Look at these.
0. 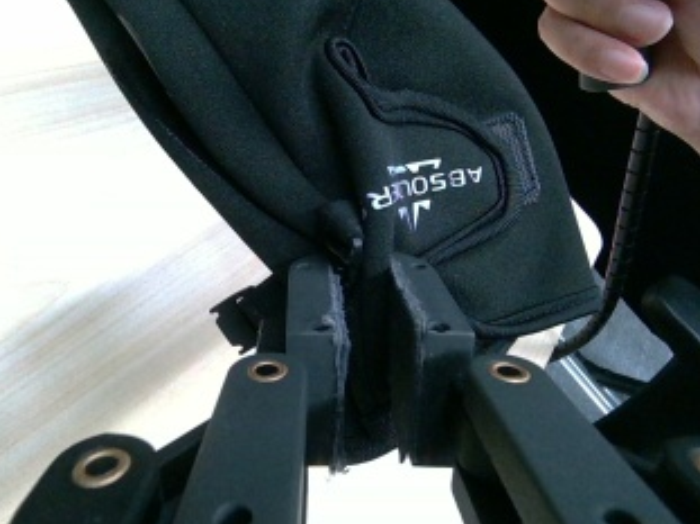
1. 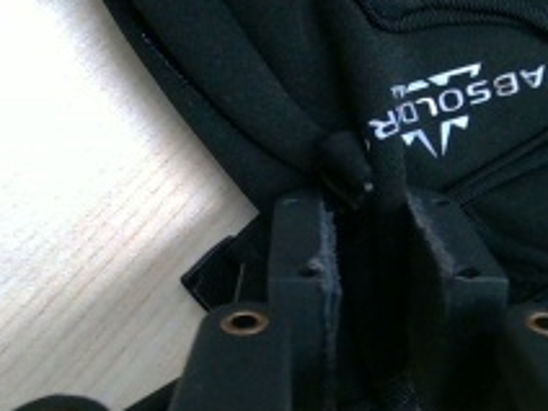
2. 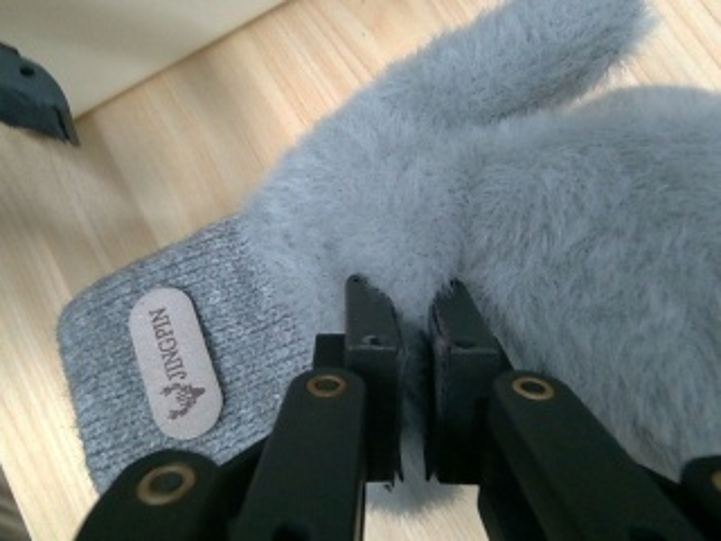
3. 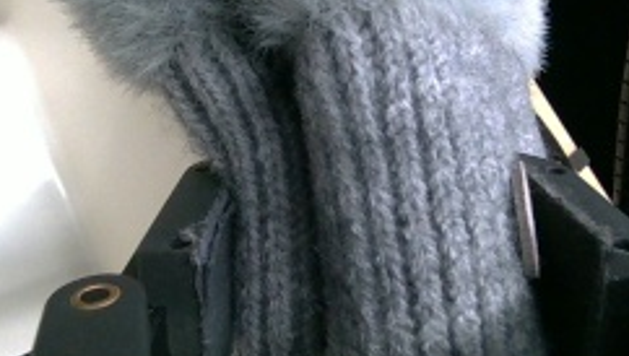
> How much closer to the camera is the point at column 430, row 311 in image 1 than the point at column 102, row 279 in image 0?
150 mm
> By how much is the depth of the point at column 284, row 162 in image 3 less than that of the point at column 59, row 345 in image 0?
122 mm
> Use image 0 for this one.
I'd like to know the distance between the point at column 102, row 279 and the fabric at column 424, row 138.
~180 mm
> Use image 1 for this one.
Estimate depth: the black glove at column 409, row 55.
~121 mm
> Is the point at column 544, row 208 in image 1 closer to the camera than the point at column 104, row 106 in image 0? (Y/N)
Y
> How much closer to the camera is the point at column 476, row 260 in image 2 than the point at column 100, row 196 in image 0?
129 mm
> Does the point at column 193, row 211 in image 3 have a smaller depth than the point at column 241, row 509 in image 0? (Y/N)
N
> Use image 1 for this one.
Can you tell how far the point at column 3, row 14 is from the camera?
~105 mm
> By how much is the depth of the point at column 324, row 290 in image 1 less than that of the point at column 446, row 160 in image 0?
52 mm
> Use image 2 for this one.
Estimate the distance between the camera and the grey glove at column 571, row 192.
~125 mm
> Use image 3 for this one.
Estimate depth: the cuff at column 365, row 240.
~77 mm
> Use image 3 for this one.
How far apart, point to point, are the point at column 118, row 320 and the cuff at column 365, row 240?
~33 mm
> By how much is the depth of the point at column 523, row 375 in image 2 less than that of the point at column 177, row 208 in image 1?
34 mm
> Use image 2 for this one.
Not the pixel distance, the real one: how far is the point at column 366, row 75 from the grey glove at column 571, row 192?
~122 mm
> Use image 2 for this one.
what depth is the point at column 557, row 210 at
~123 mm
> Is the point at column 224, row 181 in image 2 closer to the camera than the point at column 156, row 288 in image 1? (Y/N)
N
